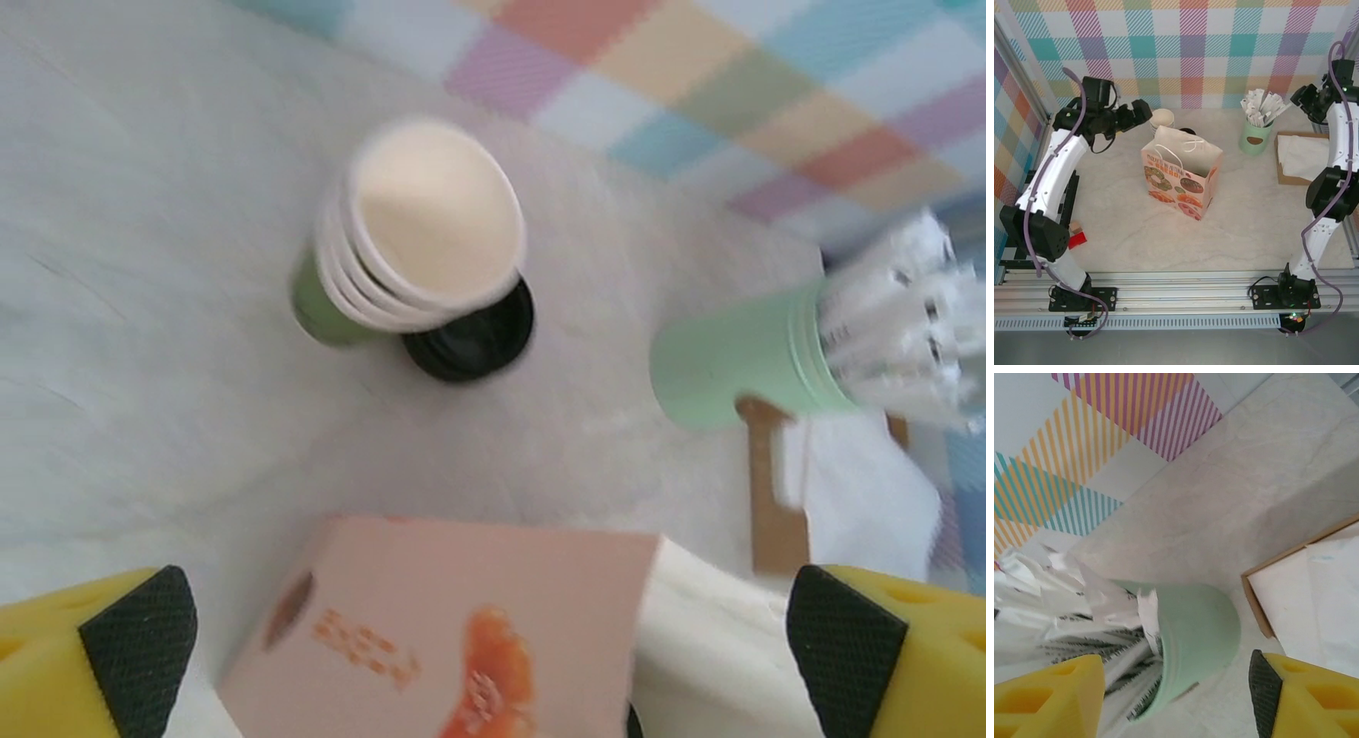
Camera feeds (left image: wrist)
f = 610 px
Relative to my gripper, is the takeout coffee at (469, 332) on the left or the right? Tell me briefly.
Going by the photo, left.

